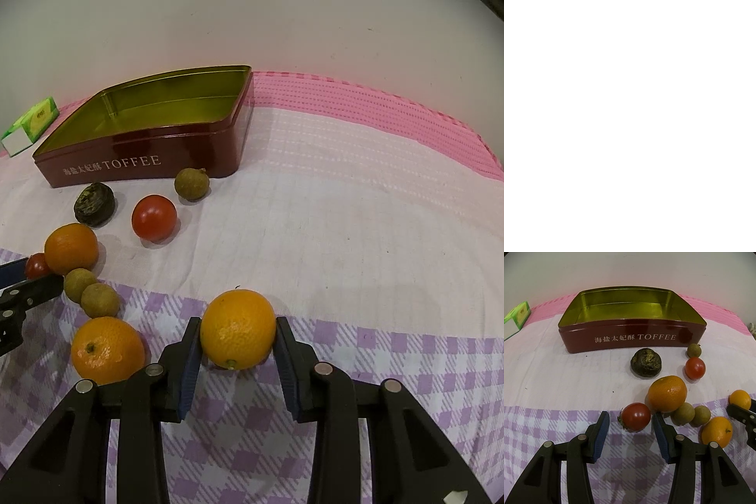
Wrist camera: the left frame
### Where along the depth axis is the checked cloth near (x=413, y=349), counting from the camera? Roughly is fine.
0.12 m

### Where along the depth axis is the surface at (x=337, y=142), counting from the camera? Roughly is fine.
0.22 m

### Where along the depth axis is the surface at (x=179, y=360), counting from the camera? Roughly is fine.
0.08 m

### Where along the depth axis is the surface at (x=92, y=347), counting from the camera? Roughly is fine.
0.09 m

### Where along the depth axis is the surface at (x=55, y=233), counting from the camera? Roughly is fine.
0.12 m

